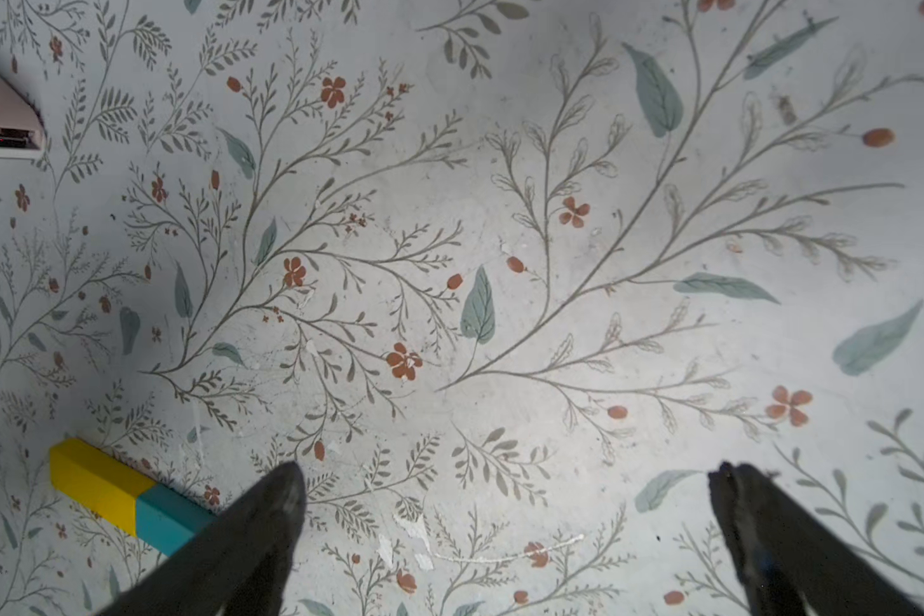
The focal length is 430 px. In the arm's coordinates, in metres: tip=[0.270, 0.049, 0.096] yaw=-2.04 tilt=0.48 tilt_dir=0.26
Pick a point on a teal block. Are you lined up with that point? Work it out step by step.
Teal block: pixel (171, 519)
Going straight down, the gripper lands at: (595, 352)
Error right in the picture ≈ -0.257 m
Error up in the picture ≈ -0.126 m
Picture right, in the arm's axes = (cos(yaw), sin(yaw)) = (cos(-2.04), sin(-2.04)) = (-0.452, -0.892)
Picture up, in the arm's axes = (-sin(yaw), cos(yaw)) = (0.892, -0.452)
Move = error right * picture right + error up * picture up = -0.257 * (-0.452, -0.892) + (-0.126) * (0.892, -0.452) = (0.004, 0.286) m
Goal = tip + move = (0.270, 0.049) + (0.004, 0.286) = (0.274, 0.335) m
Length of the move = sqrt(0.004^2 + 0.286^2) = 0.286 m
Lined up (within 0.02 m)? 0.286 >= 0.02, so no
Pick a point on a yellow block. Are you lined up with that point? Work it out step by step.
Yellow block: pixel (91, 477)
Going straight down, the gripper lands at: (595, 352)
Error right in the picture ≈ -0.333 m
Error up in the picture ≈ -0.116 m
Picture right, in the arm's axes = (cos(yaw), sin(yaw)) = (cos(-2.04), sin(-2.04)) = (-0.452, -0.892)
Picture up, in the arm's axes = (-sin(yaw), cos(yaw)) = (0.892, -0.452)
Move = error right * picture right + error up * picture up = -0.333 * (-0.452, -0.892) + (-0.116) * (0.892, -0.452) = (0.047, 0.349) m
Goal = tip + move = (0.270, 0.049) + (0.047, 0.349) = (0.317, 0.398) m
Length of the move = sqrt(0.047^2 + 0.349^2) = 0.352 m
Lined up (within 0.02 m)? 0.352 >= 0.02, so no
